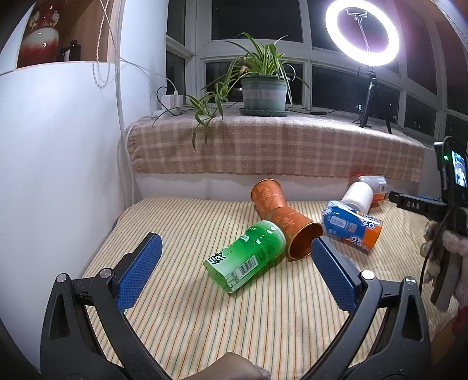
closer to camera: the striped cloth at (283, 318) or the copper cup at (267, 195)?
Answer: the striped cloth
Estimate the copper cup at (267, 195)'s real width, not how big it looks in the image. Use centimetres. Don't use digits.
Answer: six centimetres
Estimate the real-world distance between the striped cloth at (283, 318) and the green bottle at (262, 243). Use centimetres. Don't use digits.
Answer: eleven centimetres
